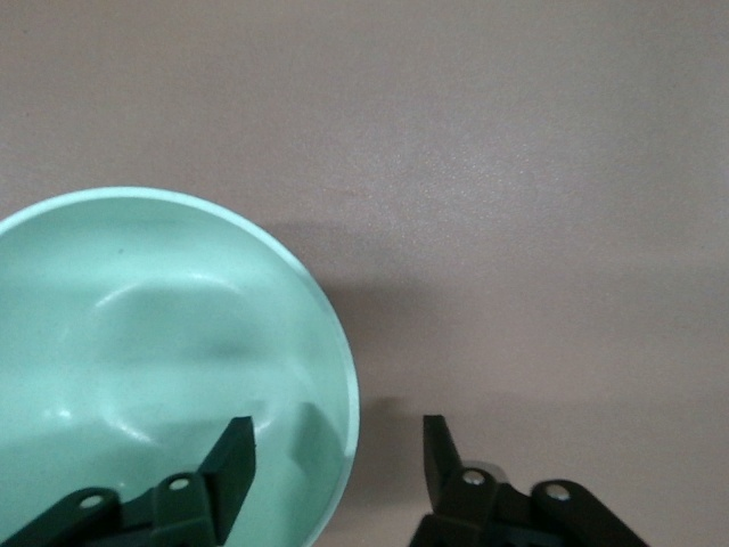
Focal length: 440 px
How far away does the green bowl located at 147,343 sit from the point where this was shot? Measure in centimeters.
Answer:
Roughly 17.4 cm.
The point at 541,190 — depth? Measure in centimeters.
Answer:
Somewhere near 18.2 cm.
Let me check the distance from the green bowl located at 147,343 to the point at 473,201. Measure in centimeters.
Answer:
My estimate is 14.3 cm.
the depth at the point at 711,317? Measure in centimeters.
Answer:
Somewhere near 18.9 cm.
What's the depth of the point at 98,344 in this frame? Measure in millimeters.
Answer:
I'd estimate 171 mm.
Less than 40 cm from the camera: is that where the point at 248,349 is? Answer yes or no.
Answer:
yes
